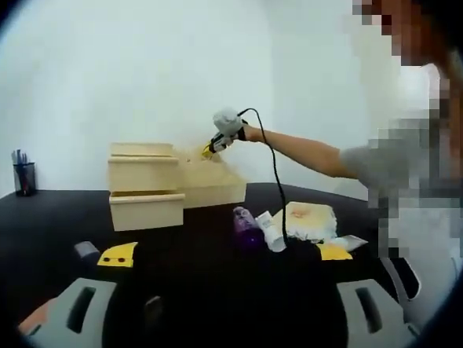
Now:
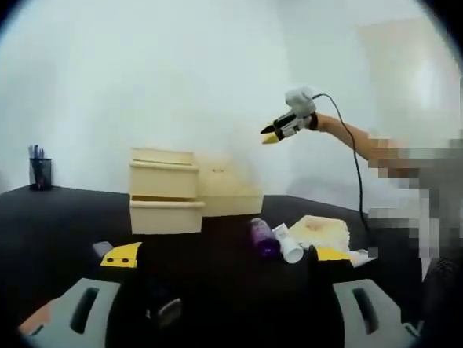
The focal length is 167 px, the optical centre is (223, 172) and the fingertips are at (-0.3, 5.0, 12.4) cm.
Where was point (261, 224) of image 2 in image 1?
[244, 213]
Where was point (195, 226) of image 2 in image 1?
[176, 219]
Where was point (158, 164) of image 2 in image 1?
[136, 158]
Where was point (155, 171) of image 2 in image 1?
[134, 165]
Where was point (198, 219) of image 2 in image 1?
[180, 211]
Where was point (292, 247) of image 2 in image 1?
[276, 236]
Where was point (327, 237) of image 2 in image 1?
[313, 224]
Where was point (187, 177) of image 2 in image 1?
[166, 170]
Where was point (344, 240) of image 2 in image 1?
[331, 226]
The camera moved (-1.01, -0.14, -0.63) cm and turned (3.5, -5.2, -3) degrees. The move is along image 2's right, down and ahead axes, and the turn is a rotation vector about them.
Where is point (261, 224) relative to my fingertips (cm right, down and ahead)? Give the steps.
Match in image 1: (244, 213)
Lens distortion: small
Without the rotation = (244, 213) rotated by (-3.5, 5.2, 3) degrees = (258, 226)
Shift in x = 258 − 261 = -3 px, too small to triangulate
Estimated depth ≈ 27.6 cm
Right of the camera ≈ 6.6 cm
Down from the camera ≈ 9.1 cm
From the fingertips = (right, down, depth) − fingertips = (6.6, 9.1, 27.6) − (-0.3, 5.0, 12.4) = (6.9, 4.1, 15.2) cm
Is that point where the fingertips would close? no
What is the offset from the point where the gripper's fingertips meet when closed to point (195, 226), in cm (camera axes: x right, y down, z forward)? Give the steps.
Match in image 1: (176, 219)
Lens distortion: small
Without the rotation = (176, 219) rotated by (-3.5, 5.2, 3) degrees = (189, 227)
Shift in x = 189 − 195 = -6 px, too small to triangulate
Estimated depth ≈ 28.3 cm
Right of the camera ≈ -5.2 cm
Down from the camera ≈ 9.7 cm
From the fingertips = (right, down, depth) − fingertips = (-5.2, 9.7, 28.3) − (-0.3, 5.0, 12.4) = (-4.9, 4.7, 15.9) cm
Is that point where the fingertips would close? no
